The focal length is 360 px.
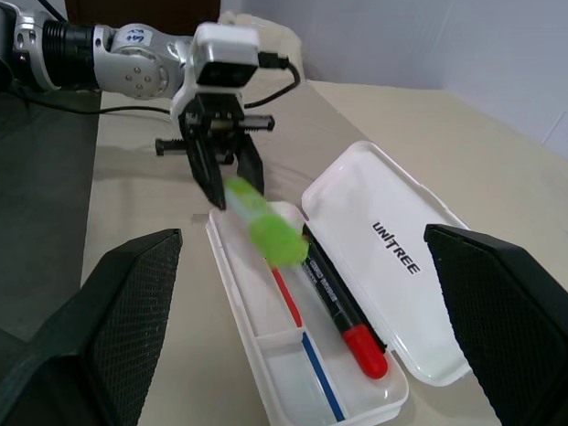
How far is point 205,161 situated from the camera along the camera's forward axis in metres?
0.299

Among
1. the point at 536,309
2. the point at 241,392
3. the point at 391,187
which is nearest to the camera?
the point at 536,309

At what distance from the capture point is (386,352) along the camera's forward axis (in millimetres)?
255

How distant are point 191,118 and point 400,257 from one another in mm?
205

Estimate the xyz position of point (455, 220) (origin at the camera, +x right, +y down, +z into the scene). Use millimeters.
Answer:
(121, 6, 257)

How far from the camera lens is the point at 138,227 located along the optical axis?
32.4 cm

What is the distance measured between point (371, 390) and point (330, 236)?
0.139 metres

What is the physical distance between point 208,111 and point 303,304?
0.173 meters

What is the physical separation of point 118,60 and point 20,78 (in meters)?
0.086

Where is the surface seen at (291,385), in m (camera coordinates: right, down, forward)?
(0.005, 0.112, 0.233)

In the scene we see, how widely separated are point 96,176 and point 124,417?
0.356 meters

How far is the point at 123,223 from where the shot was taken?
32.4 cm

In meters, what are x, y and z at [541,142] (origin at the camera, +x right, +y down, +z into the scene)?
(0.523, -0.145, 0.741)

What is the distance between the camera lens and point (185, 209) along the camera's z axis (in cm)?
35.7

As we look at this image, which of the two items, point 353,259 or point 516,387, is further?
point 353,259

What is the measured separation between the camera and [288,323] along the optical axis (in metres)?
0.269

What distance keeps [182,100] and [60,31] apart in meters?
0.120

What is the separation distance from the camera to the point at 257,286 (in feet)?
0.960

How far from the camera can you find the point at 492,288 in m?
0.074

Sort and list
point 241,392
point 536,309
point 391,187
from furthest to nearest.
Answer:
point 391,187, point 241,392, point 536,309

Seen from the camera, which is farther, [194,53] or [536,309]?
[194,53]

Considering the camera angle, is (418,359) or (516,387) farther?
(418,359)

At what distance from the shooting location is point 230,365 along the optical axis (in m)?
0.238
